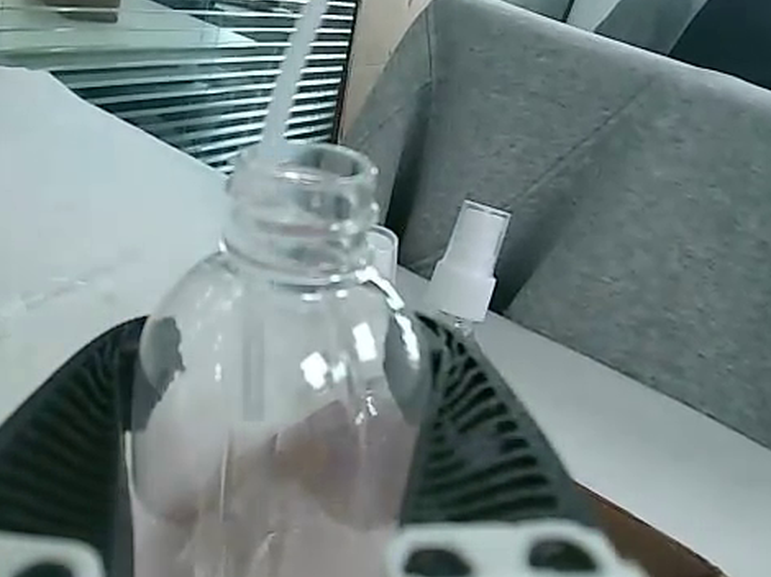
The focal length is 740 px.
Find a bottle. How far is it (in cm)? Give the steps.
Location: (282, 390)
Opposite edges: (136, 373), (430, 373)
Size in the image = 430 − 136 = 294 px
Physical size ≈ 4.4 cm
Distance = focal length × physical size / size in the image = 740 × 4.4 / 294 = 11.1 cm
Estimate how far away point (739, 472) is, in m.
0.43
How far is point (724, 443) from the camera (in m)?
0.45
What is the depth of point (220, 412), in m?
0.10
